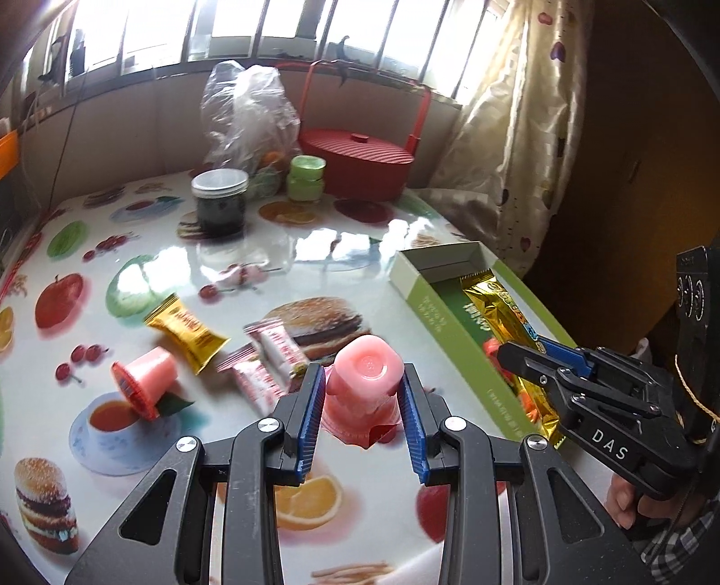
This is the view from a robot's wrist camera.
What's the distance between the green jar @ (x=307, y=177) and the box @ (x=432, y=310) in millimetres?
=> 252mm
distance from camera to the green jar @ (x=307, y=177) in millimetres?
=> 354mm
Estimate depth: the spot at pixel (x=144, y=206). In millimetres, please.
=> 308mm
